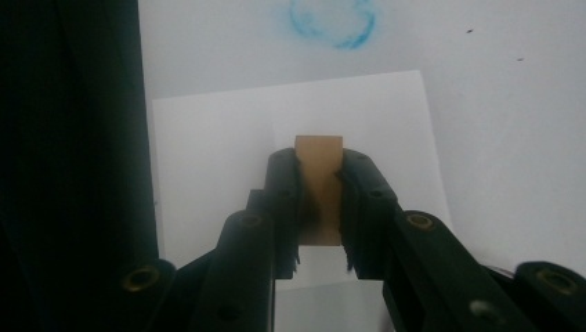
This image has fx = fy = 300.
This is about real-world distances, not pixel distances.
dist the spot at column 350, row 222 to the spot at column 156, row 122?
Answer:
11.5cm
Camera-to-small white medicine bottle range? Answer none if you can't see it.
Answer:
none
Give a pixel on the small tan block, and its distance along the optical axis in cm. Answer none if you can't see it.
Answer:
column 318, row 177, 10.3cm
